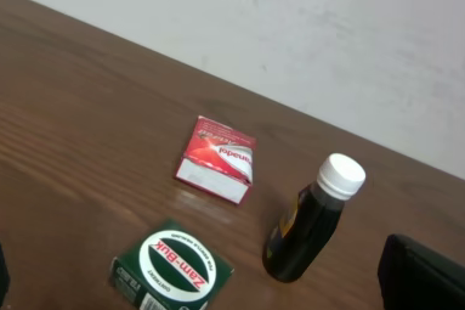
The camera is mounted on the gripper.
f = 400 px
Q: Which sideways error, right or left from the camera's view, does the gripper have when the dark bottle located at (x=304, y=231) is the reference?
A: Left
Q: Which edge of the white cap located at (x=341, y=172), right or left as the camera sees it, should a person grab to hold it at the end nearest the gripper?
A: Left
Q: Turn the image a quarter turn counterclockwise. Which of the dark bottle located at (x=304, y=231) or the white cap located at (x=341, y=172) would then be further left?
A: The white cap
